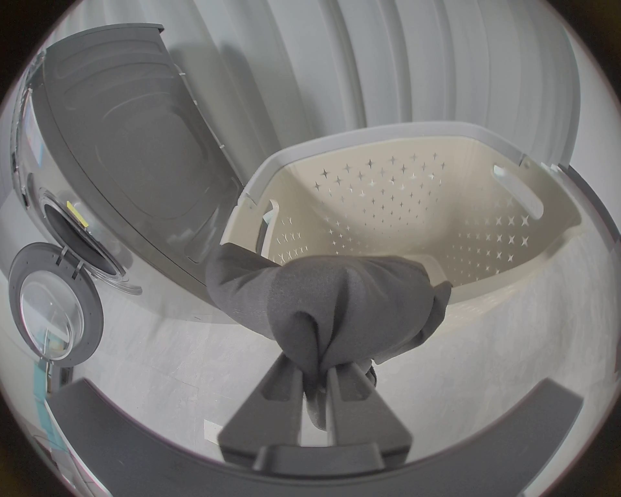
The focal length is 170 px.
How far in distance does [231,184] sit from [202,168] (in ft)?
0.38

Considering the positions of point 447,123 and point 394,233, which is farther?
point 394,233

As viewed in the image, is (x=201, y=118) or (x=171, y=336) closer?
(x=201, y=118)

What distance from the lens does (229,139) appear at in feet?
1.54

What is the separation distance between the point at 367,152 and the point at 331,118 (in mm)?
395

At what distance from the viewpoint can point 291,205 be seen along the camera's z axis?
29.1cm

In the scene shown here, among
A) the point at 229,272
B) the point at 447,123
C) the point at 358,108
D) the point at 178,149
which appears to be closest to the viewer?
the point at 229,272

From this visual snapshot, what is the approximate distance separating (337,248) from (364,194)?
170 millimetres

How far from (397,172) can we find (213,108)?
57.2 centimetres

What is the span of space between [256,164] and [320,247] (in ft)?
1.48

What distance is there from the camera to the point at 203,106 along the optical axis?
13.70 inches

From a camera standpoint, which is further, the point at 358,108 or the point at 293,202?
the point at 358,108

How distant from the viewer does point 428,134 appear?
21.3 centimetres

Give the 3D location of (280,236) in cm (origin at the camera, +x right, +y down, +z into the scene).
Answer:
(-4.8, -1.8, 25.9)

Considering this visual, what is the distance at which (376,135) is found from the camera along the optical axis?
0.23 meters

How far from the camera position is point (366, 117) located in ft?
1.63

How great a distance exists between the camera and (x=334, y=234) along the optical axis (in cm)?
40.0

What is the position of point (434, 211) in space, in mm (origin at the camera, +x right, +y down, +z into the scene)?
(271, -80, 317)

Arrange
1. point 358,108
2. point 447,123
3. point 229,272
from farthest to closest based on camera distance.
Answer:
point 358,108, point 447,123, point 229,272

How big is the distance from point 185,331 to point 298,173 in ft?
2.23

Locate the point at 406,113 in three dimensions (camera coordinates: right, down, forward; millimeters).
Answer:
(341, -481, 451)

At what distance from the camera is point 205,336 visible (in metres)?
0.48

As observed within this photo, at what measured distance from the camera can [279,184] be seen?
258mm
